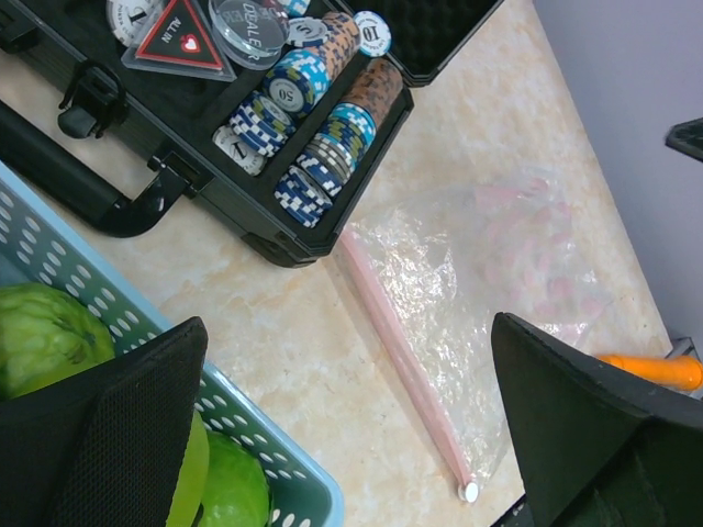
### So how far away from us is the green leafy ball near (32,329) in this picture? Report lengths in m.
0.197 meters.

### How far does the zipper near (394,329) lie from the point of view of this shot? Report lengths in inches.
16.1 inches.

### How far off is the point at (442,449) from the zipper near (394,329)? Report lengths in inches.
4.3 inches.

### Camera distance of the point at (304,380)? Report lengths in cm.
34.7 centimeters.

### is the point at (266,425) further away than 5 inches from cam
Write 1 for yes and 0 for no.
1

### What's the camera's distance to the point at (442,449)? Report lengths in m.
0.405 meters.

